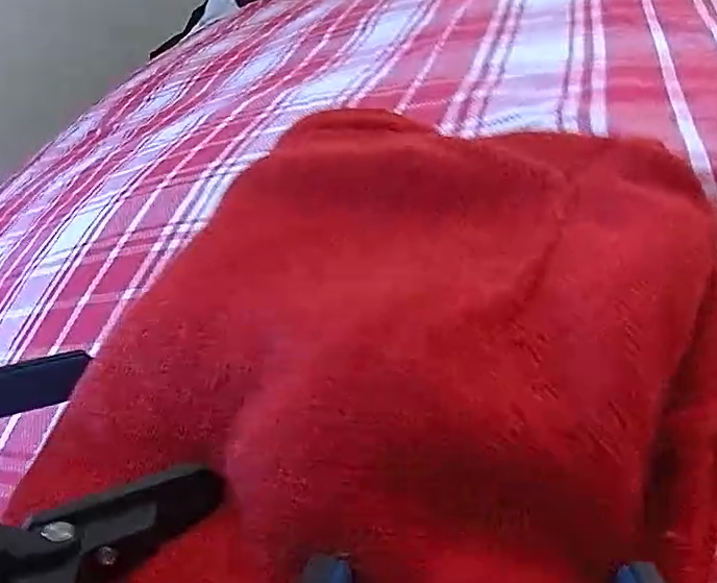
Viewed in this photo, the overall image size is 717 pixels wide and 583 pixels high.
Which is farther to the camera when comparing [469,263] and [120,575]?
[469,263]

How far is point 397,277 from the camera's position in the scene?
0.553 feet

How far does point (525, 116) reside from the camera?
12.46 inches

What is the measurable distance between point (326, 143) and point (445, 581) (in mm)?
190

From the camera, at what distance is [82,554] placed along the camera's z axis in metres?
0.126

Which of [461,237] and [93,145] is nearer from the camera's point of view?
[461,237]

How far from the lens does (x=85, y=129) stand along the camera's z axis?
83.2 centimetres

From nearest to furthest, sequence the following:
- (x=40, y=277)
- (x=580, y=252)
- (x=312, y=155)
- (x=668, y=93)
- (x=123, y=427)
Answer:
(x=580, y=252) → (x=123, y=427) → (x=312, y=155) → (x=668, y=93) → (x=40, y=277)

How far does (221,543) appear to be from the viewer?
0.450 ft

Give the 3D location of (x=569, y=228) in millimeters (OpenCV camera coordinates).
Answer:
(56, -18, 166)

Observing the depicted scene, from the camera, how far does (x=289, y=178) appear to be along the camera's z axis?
0.796ft

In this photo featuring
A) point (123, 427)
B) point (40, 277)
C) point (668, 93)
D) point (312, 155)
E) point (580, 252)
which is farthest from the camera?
point (40, 277)

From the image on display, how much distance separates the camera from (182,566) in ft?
0.437

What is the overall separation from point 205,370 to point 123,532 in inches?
2.17

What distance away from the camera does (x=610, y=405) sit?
116 mm

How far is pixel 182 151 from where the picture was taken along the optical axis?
0.486 meters

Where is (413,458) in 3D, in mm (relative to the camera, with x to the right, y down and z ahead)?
(10, 32, 119)

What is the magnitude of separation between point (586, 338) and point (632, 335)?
1.0cm

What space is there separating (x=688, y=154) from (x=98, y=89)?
207.1cm

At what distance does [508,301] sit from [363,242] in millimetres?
67

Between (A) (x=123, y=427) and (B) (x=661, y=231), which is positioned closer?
(B) (x=661, y=231)

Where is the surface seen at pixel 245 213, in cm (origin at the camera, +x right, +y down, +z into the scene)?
(-4.3, -3.0, 23.9)

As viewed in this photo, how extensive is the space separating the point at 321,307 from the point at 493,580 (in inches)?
3.44
